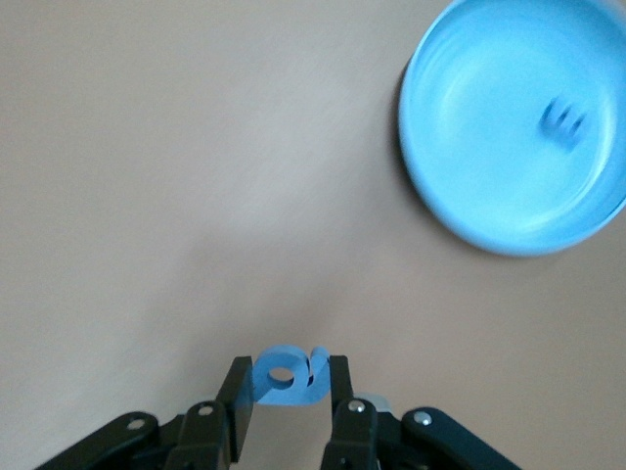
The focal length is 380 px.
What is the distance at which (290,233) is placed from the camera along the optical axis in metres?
0.285

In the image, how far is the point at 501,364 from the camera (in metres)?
0.305

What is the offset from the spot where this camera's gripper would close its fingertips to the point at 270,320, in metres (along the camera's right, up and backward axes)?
(-0.023, -0.004, -0.122)

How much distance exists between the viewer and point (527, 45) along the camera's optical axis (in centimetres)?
29.3

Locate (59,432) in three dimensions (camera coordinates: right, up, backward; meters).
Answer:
(-0.188, -0.143, -0.275)

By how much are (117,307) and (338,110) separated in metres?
0.220

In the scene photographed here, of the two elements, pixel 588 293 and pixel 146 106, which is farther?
pixel 588 293

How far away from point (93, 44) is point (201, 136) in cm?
9.8

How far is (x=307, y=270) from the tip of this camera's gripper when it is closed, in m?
0.128

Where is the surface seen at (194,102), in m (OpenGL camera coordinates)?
(-0.088, 0.098, -0.275)

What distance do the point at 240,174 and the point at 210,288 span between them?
0.087m

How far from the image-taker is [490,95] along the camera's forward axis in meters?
0.292

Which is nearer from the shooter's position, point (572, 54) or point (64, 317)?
point (64, 317)

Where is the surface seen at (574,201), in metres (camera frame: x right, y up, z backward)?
(0.205, 0.028, -0.297)

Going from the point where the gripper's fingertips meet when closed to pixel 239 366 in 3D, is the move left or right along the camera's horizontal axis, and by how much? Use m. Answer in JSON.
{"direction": "left", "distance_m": 0.019}

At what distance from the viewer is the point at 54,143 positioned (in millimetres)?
267

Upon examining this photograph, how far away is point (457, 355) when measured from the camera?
301 millimetres

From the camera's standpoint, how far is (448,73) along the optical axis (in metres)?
0.287

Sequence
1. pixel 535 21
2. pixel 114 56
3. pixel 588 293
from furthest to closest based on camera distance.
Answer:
pixel 588 293 > pixel 535 21 > pixel 114 56

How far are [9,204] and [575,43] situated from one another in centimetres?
44.0

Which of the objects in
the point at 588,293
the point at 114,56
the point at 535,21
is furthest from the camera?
the point at 588,293

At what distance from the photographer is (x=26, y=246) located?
0.879 feet

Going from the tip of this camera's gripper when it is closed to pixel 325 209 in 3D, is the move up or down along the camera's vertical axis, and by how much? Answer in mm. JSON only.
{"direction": "up", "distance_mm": 81}

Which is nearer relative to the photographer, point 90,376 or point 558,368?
point 90,376

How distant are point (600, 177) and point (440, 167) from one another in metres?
0.130

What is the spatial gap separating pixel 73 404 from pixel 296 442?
0.550ft

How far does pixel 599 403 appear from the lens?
0.315 meters
